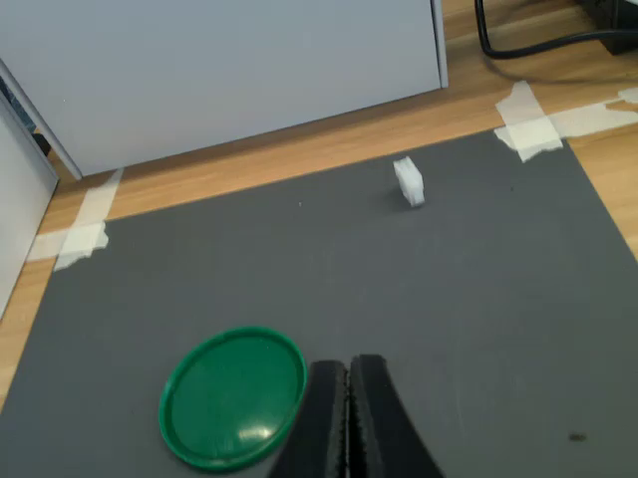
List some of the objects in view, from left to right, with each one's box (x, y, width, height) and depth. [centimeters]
1. gray panel: [0, 131, 638, 347]; 34.8 cm
2. gray panel: [0, 0, 441, 174]; 50.2 cm
3. gray panel: [0, 92, 58, 228]; 52.8 cm
4. gray panel: [0, 59, 82, 120]; 49.0 cm
5. white masking tape: [27, 169, 96, 102]; 50.6 cm
6. green plate: [159, 328, 148, 144]; 34.9 cm
7. white block: [394, 156, 31, 51]; 41.4 cm
8. gray panel: [431, 0, 18, 88]; 48.1 cm
9. black cable: [475, 0, 163, 60]; 48.0 cm
10. white masking tape: [494, 82, 144, 80]; 45.3 cm

